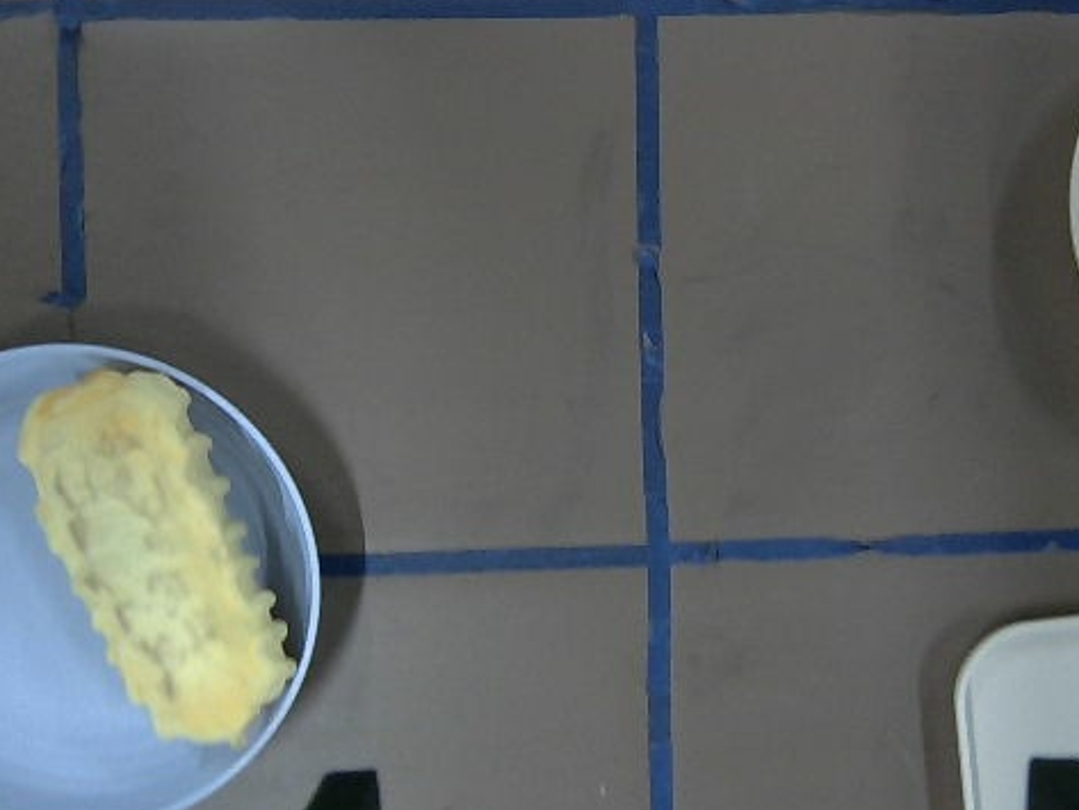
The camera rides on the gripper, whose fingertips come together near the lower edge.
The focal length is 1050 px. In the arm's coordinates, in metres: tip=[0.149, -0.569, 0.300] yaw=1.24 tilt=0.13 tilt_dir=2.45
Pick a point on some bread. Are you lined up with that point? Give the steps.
Bread: pixel (135, 519)
Going straight down, the gripper lands at: (617, 559)
Error right in the picture ≈ -0.186 m
Error up in the picture ≈ 0.025 m
Picture right, in the arm's axes = (cos(yaw), sin(yaw)) = (cos(1.24), sin(1.24)) = (0.325, 0.946)
Picture up, in the arm's axes = (-sin(yaw), cos(yaw)) = (-0.946, 0.325)
Move = error right × picture right + error up × picture up = -0.186 × (0.325, 0.946) + 0.025 × (-0.946, 0.325) = (-0.084, -0.168) m
Goal = tip + move = (0.149, -0.569) + (-0.084, -0.168) = (0.065, -0.737) m
Distance to move = √((-0.084)² + (-0.168)²) = 0.188 m
Lined up (within 0.02 m)? 0.188 ≥ 0.02, so no
